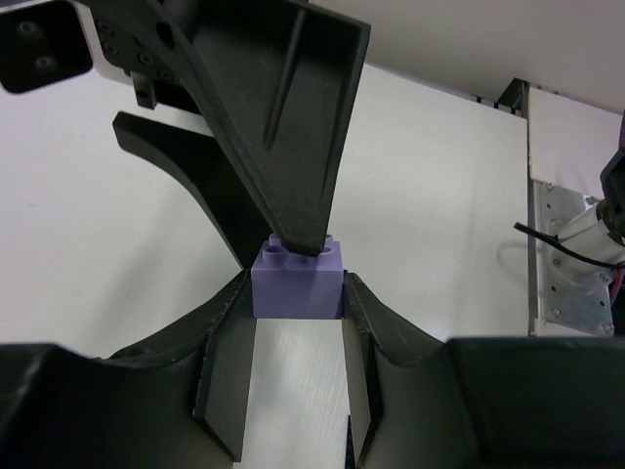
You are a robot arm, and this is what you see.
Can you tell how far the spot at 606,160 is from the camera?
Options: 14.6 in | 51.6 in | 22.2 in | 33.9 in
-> 22.2 in
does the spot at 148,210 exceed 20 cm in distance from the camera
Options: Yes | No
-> Yes
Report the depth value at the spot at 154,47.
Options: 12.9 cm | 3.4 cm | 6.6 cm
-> 12.9 cm
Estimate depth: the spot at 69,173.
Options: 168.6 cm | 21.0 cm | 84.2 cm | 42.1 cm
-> 42.1 cm
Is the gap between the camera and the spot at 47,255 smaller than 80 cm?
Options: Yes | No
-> Yes
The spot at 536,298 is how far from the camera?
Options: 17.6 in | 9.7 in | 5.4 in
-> 17.6 in
